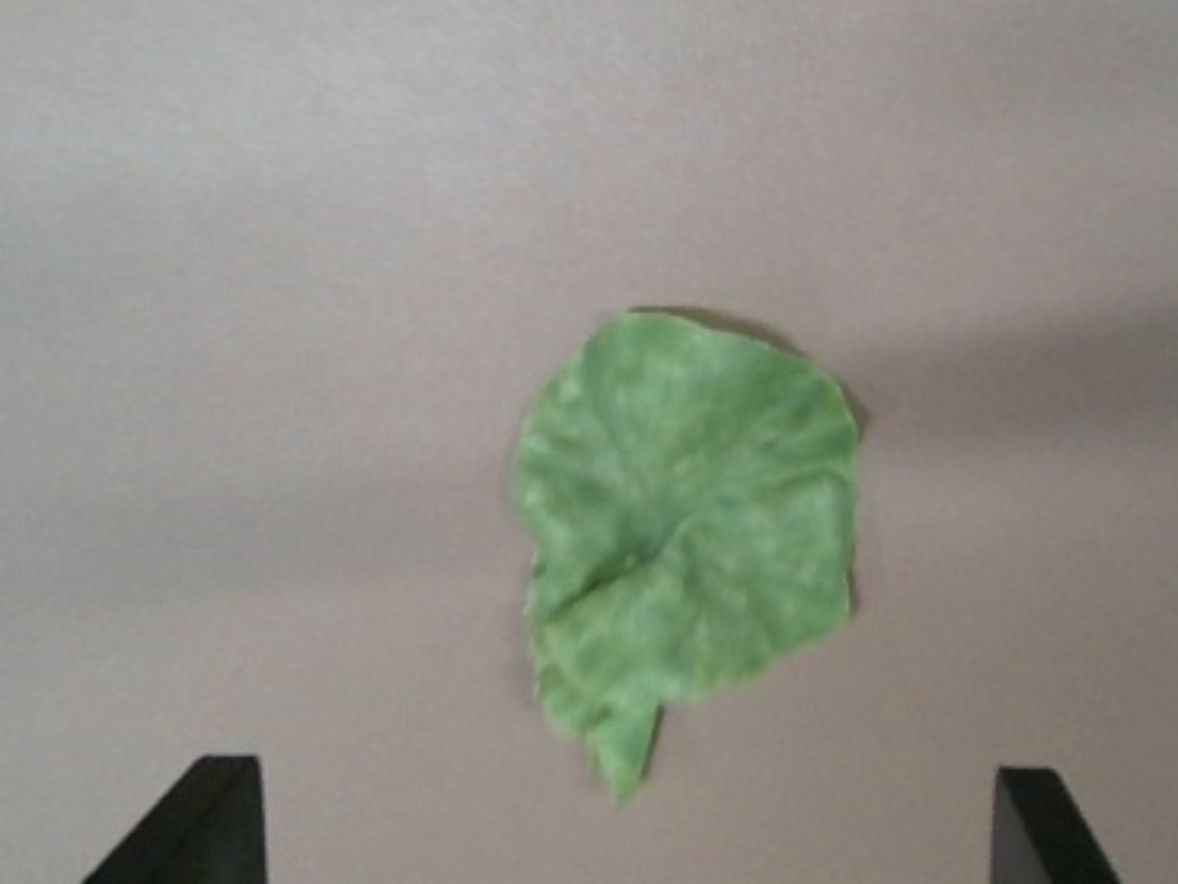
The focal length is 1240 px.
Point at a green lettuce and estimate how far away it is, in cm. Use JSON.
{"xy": [687, 451], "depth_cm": 35.2}
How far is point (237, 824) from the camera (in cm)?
14.4
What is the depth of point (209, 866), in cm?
13.5
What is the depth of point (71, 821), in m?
0.411
